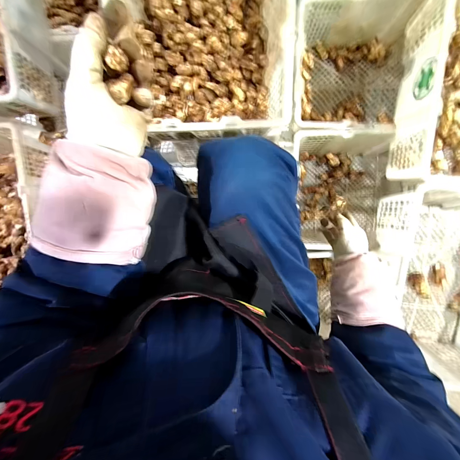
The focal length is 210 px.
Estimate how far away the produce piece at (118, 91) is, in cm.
22.2
